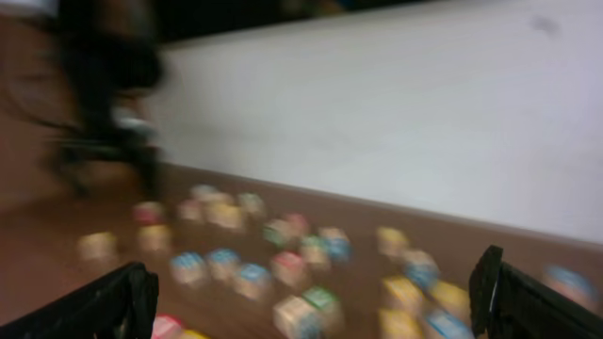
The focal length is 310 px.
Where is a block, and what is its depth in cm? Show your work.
Location: (402, 293)
Edges: (385, 288), (423, 301)
Size in the image = sqrt((423 - 385)^2 + (301 - 288)^2) = 40 px
True size ≈ 4.5 cm
Distance = focal length * true size / size in the image = 310 * 4.5 / 40 = 34.9 cm
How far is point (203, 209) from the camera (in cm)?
67.3
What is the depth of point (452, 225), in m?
0.564
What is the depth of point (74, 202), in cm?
77.6
